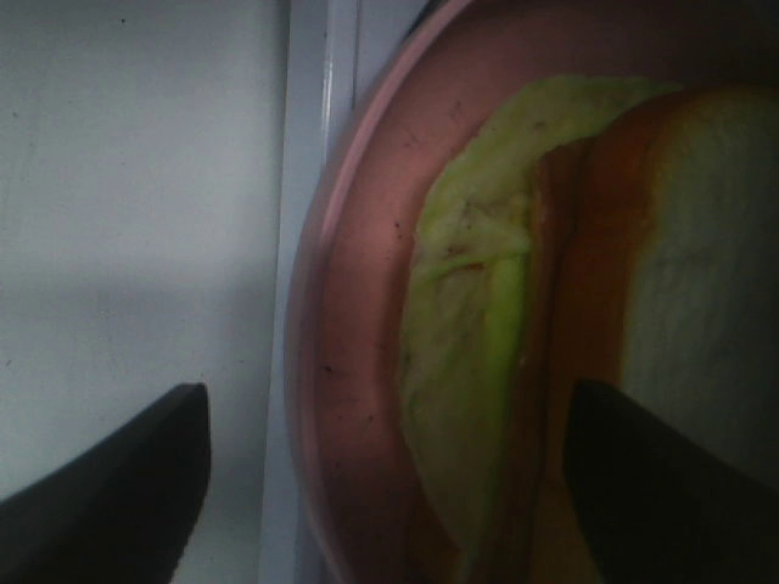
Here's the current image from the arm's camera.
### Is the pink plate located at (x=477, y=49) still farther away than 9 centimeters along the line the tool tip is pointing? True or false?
false

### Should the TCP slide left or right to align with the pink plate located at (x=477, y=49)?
right

